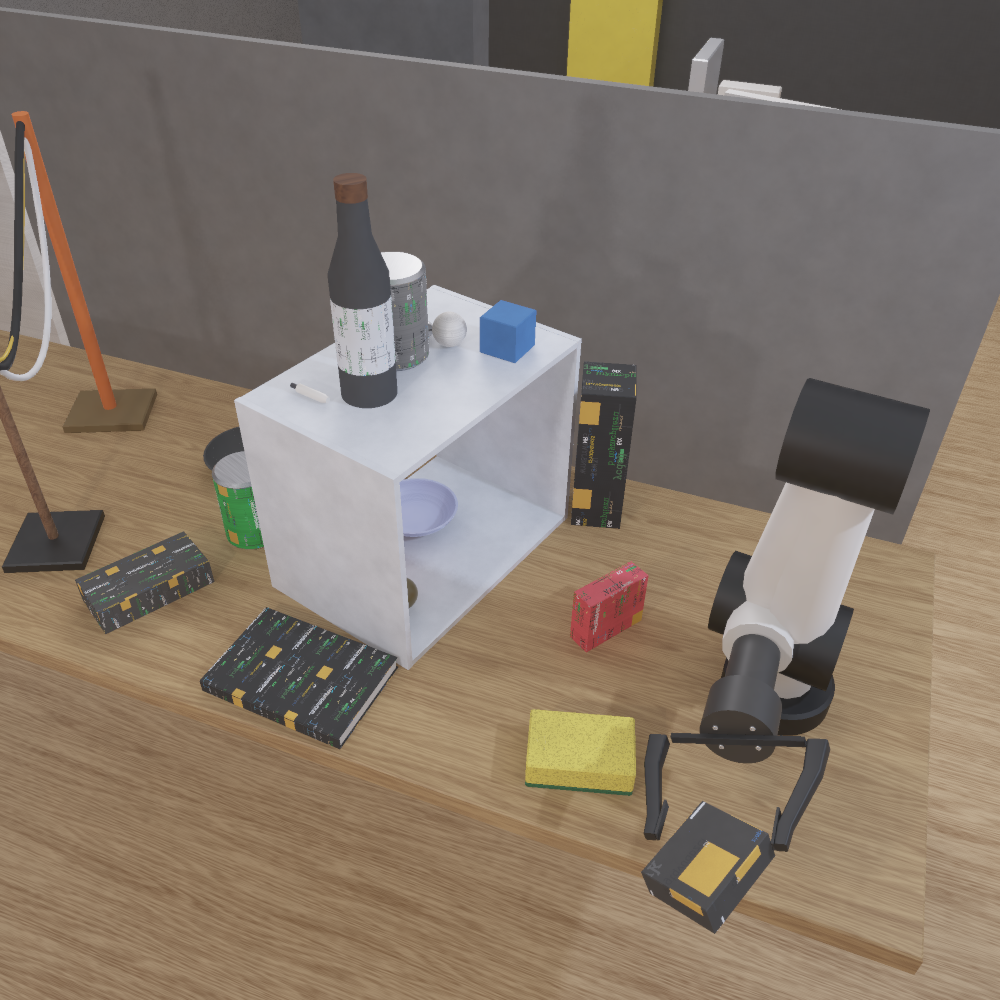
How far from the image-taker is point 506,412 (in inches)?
47.86

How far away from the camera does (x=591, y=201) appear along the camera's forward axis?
1.417 meters

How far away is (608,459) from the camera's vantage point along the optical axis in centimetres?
117.4

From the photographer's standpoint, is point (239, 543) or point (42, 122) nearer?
point (239, 543)

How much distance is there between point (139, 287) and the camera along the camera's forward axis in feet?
6.127

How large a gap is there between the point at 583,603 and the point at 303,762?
3.254ft

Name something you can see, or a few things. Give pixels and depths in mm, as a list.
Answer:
- plug [310,393]: 977 mm

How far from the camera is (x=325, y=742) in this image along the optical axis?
97.9 cm

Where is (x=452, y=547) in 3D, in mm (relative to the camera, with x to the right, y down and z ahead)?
(-61, 61, 1203)

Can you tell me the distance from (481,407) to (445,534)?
290mm

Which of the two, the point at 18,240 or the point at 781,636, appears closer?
the point at 781,636

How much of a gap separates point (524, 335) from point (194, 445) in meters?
0.597

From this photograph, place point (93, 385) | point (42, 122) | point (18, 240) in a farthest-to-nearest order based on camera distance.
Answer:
point (42, 122)
point (93, 385)
point (18, 240)

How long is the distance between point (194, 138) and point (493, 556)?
96.3cm

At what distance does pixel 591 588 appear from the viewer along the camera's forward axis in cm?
105.2

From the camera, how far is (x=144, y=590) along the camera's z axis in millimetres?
1097

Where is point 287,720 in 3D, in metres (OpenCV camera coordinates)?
(-0.225, 0.234, 0.986)

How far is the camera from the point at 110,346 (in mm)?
2004
